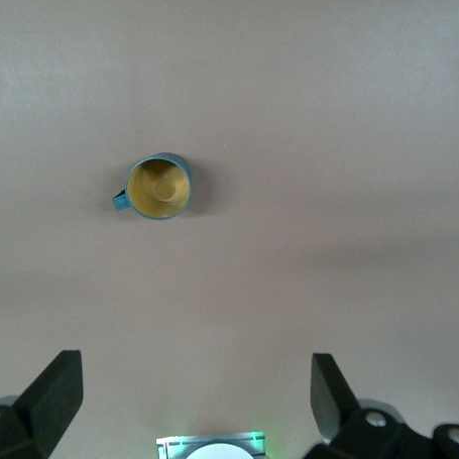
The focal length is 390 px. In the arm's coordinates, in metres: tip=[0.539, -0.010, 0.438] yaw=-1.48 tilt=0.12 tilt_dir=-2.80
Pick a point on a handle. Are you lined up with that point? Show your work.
Handle: at (119, 201)
Where the gripper would land: (207, 192)
Error right in the image ≈ -0.116 m
Error up in the image ≈ 0.002 m
Image right, in the arm's axes = (cos(yaw), sin(yaw)) = (cos(-1.48), sin(-1.48)) = (0.091, -0.996)
Image up, in the arm's axes = (-sin(yaw), cos(yaw)) = (0.996, 0.091)
Move = error right × image right + error up × image up = -0.116 × (0.091, -0.996) + 0.002 × (0.996, 0.091) = (-0.009, 0.116) m
New position = tip + move = (0.539, -0.010) + (-0.009, 0.116) = (0.530, 0.106) m
Length of the move = √((-0.009)² + 0.116²) = 0.116 m
Lined up (within 0.02 m)? 0.116 ≥ 0.02, so no
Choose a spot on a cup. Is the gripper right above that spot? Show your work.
Cup: at (157, 189)
Where the gripper would land: (207, 192)
Error right in the image ≈ -0.075 m
Error up in the image ≈ 0.006 m
Image right, in the arm's axes = (cos(yaw), sin(yaw)) = (cos(-1.48), sin(-1.48)) = (0.091, -0.996)
Image up, in the arm's axes = (-sin(yaw), cos(yaw)) = (0.996, 0.091)
Move = error right × image right + error up × image up = -0.075 × (0.091, -0.996) + 0.006 × (0.996, 0.091) = (-0.001, 0.075) m
New position = tip + move = (0.539, -0.010) + (-0.001, 0.075) = (0.538, 0.065) m
Length of the move = √((-0.001)² + 0.075²) = 0.075 m
Lined up (within 0.02 m)? 0.075 ≥ 0.02, so no
